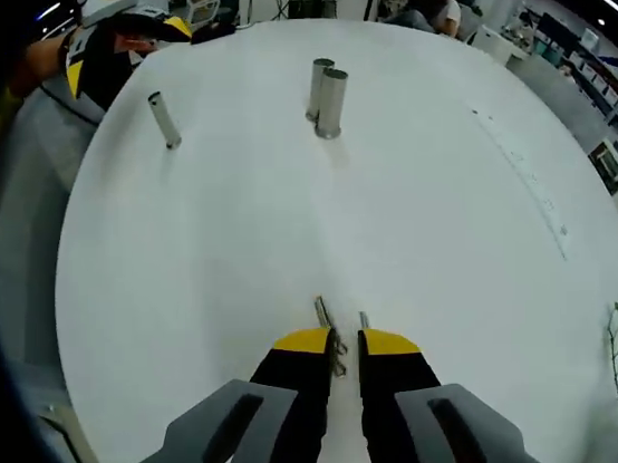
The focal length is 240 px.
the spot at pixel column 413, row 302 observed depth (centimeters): 14
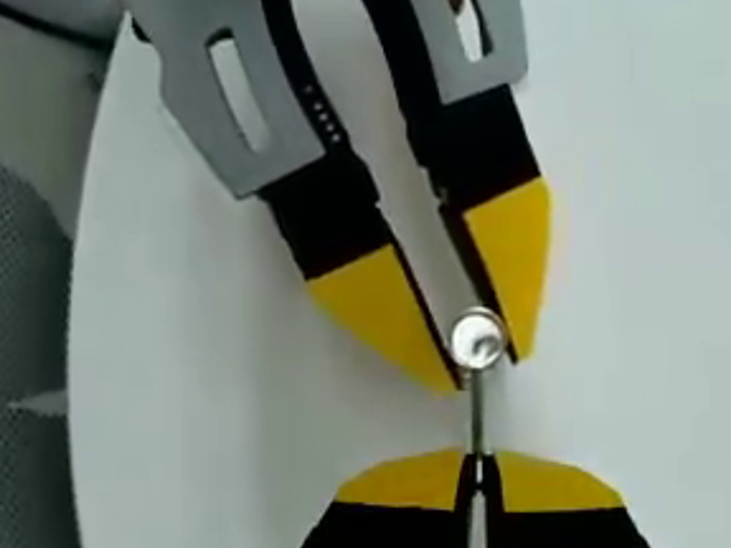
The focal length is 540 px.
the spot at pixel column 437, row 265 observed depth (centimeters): 18
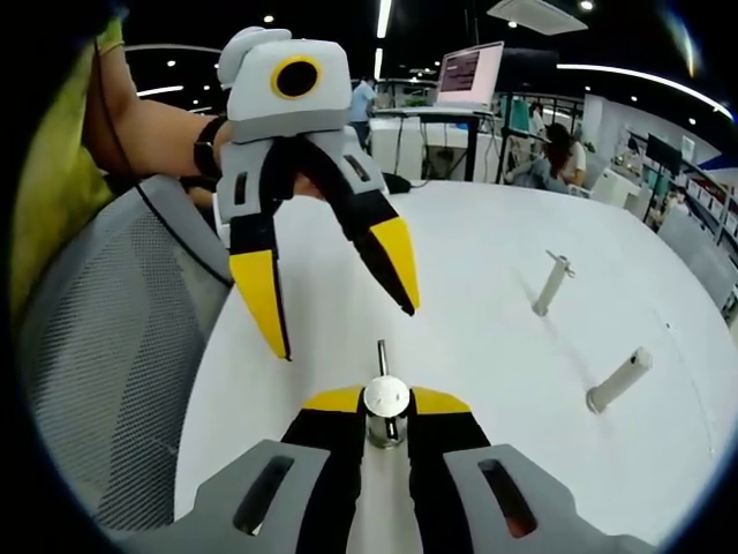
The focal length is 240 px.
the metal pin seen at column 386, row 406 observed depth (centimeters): 10
